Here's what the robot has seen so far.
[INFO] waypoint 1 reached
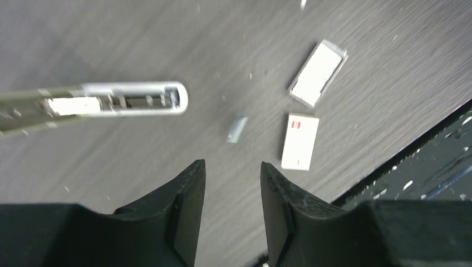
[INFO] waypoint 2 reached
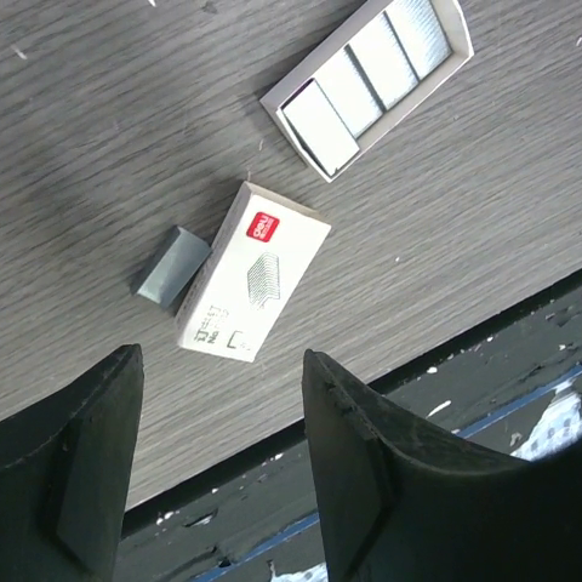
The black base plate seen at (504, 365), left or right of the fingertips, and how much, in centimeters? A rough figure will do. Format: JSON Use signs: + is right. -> {"right_cm": 14}
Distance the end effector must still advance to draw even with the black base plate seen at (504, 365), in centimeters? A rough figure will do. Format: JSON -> {"result_cm": 6}
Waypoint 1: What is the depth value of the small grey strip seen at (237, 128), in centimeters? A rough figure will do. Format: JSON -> {"result_cm": 25}
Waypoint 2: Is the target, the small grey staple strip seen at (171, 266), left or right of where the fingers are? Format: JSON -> {"result": "left"}
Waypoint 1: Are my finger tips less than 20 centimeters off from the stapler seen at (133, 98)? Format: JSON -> {"result": true}
